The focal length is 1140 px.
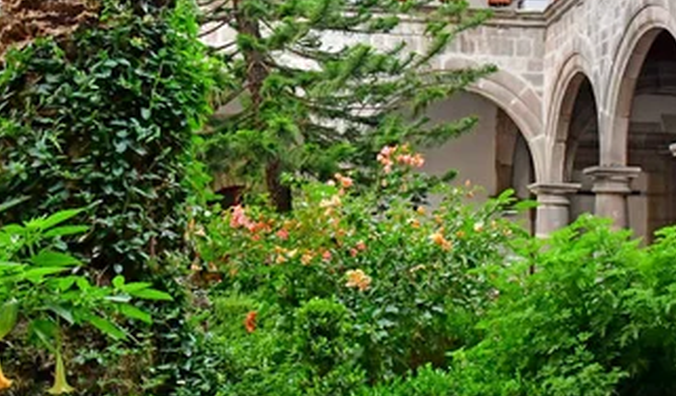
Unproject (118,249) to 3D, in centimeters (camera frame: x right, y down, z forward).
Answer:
(-66, 16, 348)

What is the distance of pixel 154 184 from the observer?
364 cm

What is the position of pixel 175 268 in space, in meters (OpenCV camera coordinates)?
(-0.51, 0.22, 3.63)

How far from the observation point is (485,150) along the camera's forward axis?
1548 cm

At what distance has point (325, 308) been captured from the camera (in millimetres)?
3354

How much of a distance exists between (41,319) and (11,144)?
3.17 ft

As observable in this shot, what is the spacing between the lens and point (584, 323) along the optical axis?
10.4ft

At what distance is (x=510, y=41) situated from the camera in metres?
12.4

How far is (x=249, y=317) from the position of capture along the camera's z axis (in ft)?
16.0

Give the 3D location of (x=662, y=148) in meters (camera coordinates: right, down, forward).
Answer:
(4.18, -0.64, 14.45)

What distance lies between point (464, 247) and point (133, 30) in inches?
79.5

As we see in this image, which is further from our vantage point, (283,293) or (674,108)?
(674,108)

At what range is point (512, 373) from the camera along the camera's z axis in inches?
127

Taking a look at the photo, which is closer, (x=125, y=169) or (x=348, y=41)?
(x=125, y=169)

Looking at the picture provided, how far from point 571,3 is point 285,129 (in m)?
4.23

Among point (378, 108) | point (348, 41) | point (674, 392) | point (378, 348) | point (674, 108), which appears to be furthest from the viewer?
point (674, 108)

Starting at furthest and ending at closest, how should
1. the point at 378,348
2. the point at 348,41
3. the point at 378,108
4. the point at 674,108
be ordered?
the point at 674,108 > the point at 348,41 > the point at 378,108 > the point at 378,348

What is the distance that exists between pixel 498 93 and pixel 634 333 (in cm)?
961

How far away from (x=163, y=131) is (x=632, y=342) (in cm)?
159

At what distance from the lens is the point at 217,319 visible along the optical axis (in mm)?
4942

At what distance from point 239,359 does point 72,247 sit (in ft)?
2.14

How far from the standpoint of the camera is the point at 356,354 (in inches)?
144

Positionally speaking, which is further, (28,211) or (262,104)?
(262,104)
